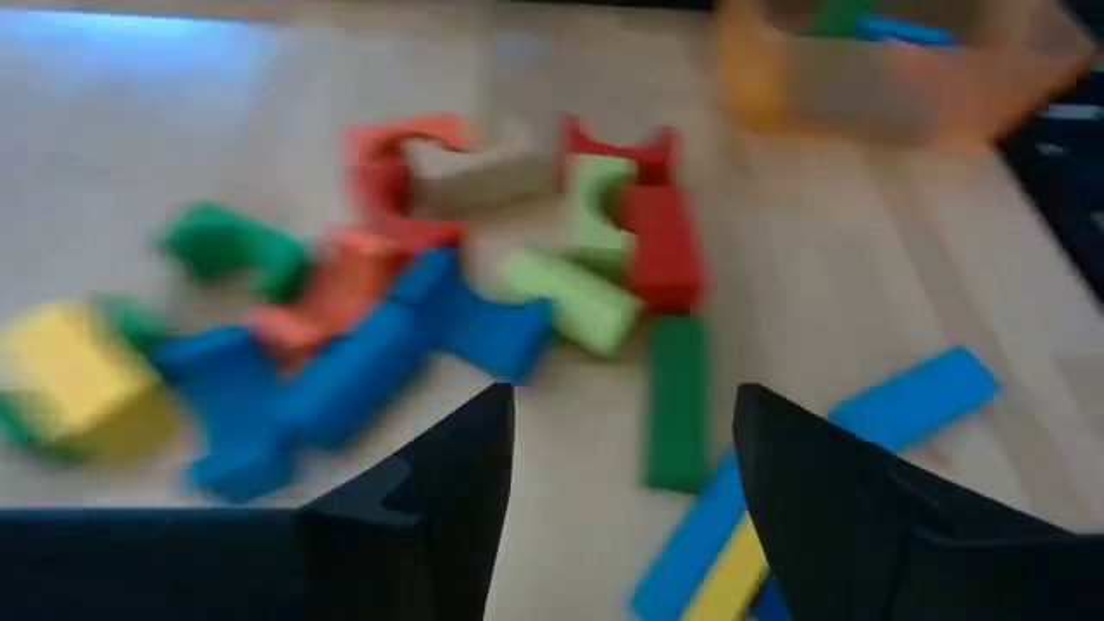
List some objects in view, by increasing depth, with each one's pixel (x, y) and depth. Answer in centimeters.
- yellow rectangular block: [740, 568], 18.5 cm
- yellow cube block: [87, 394], 19.6 cm
- blue rectangular block: [351, 380], 21.2 cm
- blue rectangular block: [899, 413], 23.1 cm
- light green block: [590, 311], 23.3 cm
- green rectangular block: [678, 366], 23.5 cm
- red rectangular block: [666, 271], 24.3 cm
- red arch block: [380, 176], 26.3 cm
- light green block: [594, 181], 27.0 cm
- beige wooden block: [509, 168], 28.2 cm
- red arch block: [654, 159], 28.3 cm
- orange translucent bin: [782, 69], 30.5 cm
- blue rectangular block: [868, 28], 36.0 cm

